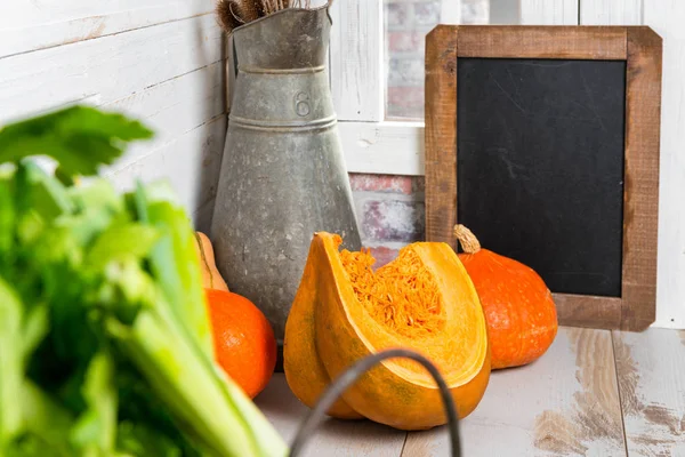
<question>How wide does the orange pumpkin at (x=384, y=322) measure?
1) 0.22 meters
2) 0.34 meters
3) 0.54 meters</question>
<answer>1) 0.22 meters</answer>
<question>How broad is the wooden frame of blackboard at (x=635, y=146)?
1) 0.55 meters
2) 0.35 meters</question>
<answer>2) 0.35 meters</answer>
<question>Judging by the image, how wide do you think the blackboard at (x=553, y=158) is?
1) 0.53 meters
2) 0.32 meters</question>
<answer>2) 0.32 meters</answer>
